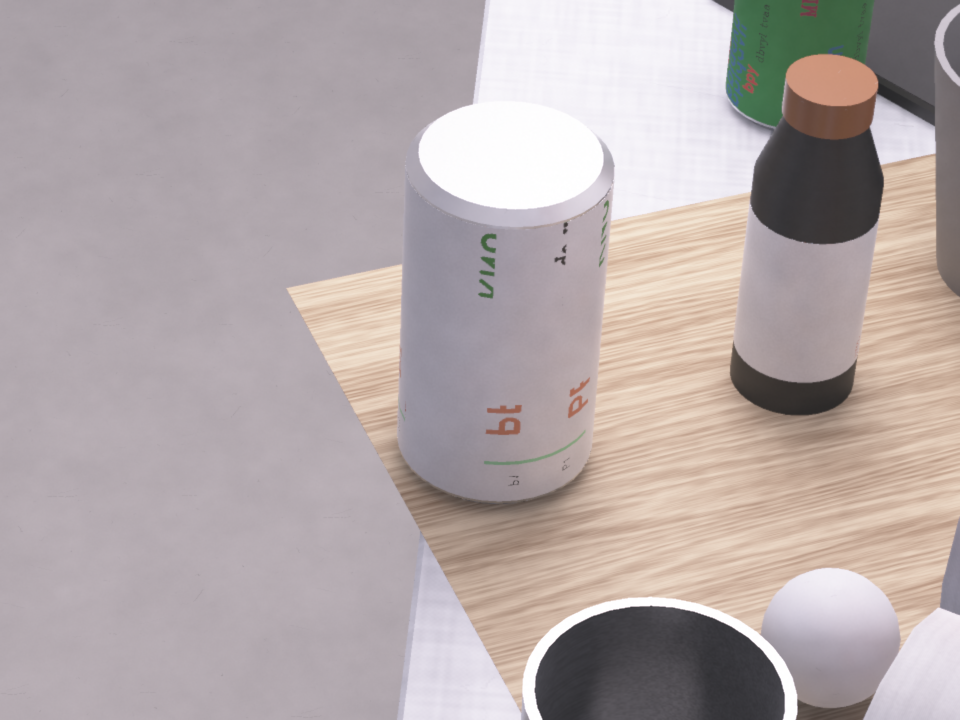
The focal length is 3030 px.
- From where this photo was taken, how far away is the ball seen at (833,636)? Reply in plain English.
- By my estimate, the ball seen at (833,636) is 912 mm from the camera.
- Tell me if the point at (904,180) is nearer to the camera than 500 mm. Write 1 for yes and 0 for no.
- 0
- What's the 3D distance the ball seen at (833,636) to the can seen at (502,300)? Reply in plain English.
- The real-world distance between the ball seen at (833,636) and the can seen at (502,300) is approximately 146 mm.
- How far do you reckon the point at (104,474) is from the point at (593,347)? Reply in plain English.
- Measured in 3D, the distance from the point at (104,474) to the point at (593,347) is 1092 mm.
